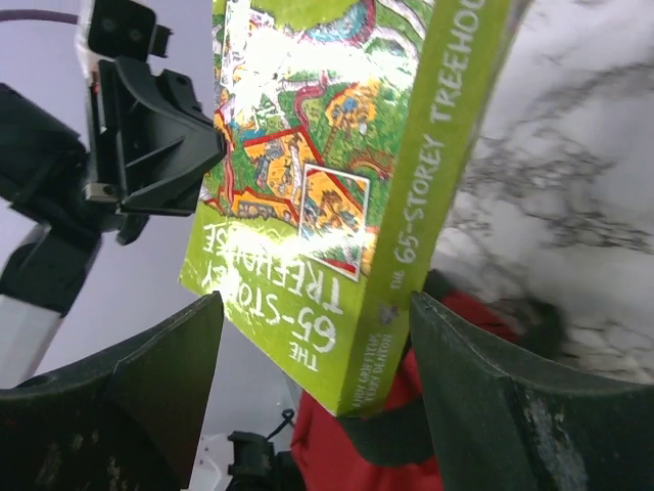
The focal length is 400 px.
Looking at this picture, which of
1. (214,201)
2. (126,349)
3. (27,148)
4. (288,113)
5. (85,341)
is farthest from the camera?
(85,341)

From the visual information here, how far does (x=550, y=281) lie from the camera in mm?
263

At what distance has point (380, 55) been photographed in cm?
12.6

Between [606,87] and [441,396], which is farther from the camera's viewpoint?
[606,87]

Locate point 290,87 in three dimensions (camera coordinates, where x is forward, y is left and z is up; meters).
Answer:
(0.164, 0.016, 0.066)

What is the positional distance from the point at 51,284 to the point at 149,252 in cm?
40.3

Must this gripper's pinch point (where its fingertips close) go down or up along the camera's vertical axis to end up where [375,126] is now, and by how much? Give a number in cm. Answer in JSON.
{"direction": "up", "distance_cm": 6.0}

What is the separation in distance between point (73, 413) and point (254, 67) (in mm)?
162

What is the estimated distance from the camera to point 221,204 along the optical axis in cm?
21.4

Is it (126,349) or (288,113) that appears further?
(288,113)

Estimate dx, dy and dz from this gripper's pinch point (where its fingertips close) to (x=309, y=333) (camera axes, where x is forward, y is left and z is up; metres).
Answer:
(0.022, 0.003, -0.017)

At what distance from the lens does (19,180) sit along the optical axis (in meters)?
0.292

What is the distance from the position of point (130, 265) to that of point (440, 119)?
0.712 metres

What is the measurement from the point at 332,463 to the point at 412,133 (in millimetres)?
369

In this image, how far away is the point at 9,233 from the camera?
0.631 metres

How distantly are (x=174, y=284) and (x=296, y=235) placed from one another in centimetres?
64.1

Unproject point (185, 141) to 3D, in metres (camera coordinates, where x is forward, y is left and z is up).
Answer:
(0.228, 0.083, 0.061)

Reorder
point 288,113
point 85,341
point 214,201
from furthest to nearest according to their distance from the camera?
point 85,341 → point 214,201 → point 288,113

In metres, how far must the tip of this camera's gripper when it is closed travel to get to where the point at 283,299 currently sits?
0.037

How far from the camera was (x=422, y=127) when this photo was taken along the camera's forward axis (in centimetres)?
12.2

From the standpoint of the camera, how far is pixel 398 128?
12.5 cm

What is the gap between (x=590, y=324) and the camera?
0.763ft

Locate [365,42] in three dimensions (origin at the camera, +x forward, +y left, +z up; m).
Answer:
(0.130, -0.011, 0.067)

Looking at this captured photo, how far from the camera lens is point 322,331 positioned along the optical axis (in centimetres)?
16.6

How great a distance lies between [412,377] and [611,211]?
16.7cm

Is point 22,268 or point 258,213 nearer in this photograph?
point 258,213

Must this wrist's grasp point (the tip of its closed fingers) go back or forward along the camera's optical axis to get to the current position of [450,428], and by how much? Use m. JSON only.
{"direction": "back", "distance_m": 0.051}
